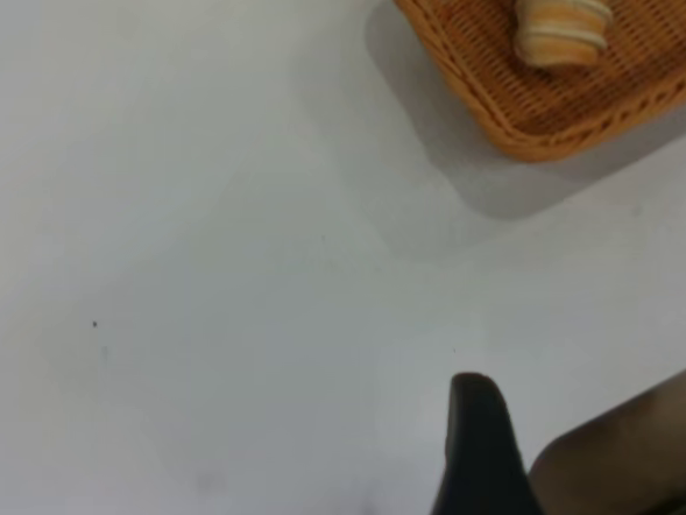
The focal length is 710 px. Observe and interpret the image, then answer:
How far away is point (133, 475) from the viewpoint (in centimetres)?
44.5

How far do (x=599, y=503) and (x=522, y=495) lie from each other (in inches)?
15.05

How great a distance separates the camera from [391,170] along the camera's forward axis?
49.7 centimetres

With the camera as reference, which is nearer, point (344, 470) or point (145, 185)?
point (344, 470)

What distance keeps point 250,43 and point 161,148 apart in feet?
0.34

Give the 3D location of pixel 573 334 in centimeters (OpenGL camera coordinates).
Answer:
(14.6, -4.9, -45.1)

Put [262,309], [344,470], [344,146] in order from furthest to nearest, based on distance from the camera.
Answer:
[344,146]
[262,309]
[344,470]

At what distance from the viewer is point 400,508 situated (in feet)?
1.40

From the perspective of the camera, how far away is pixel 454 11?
1.709 ft

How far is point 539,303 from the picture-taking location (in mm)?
459

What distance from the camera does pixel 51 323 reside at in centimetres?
48.1

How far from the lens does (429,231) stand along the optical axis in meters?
0.48

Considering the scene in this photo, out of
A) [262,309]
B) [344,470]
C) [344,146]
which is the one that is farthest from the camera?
[344,146]

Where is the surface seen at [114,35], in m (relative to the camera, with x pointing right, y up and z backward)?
(-0.173, 0.169, -0.549)

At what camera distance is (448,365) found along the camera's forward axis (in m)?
0.45

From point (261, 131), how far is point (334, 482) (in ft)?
0.81

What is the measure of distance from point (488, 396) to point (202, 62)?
47.1cm

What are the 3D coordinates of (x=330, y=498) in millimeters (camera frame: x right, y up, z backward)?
(-8, -145, -431)

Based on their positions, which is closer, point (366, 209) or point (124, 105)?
point (366, 209)

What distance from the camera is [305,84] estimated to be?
1.720 ft

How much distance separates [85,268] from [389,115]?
0.776 feet

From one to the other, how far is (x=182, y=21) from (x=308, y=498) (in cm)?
36.0
